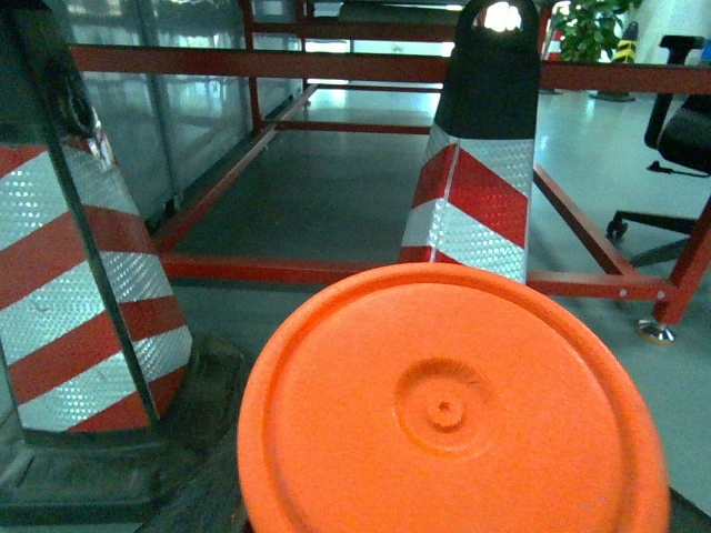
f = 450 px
Q: Of the two, the capacitor at column 450, row 412 and the spot at pixel column 521, row 270, which one is farther back? Tell me briefly.
A: The spot at pixel column 521, row 270 sits farther back.
Q: Find the distance between the spot at pixel column 131, row 282 and the camera. Tell me briefly.
A: 0.603 metres, roughly.
Q: How far from the camera would you say the spot at pixel column 149, row 414 is? Tell me briefly.
A: It's 0.636 metres away.
Q: Which is closest to the camera between the spot at pixel column 38, row 29 and the spot at pixel column 10, row 325? Tell me briefly.
A: It's the spot at pixel column 38, row 29.
Q: Out of the spot at pixel column 284, row 351 and the spot at pixel column 232, row 169, which one is the farther away? Tell me briefly.
A: That's the spot at pixel column 232, row 169.
Q: In three-dimensional space, how far apart are the spot at pixel column 521, row 270 and the capacitor at column 450, row 412? Tell me briefly.
A: My estimate is 0.565 metres.
Q: Could you tell me how far apart the spot at pixel column 131, row 282 and the spot at pixel column 10, row 325 really are? Tell me briefly.
A: About 0.143 metres apart.
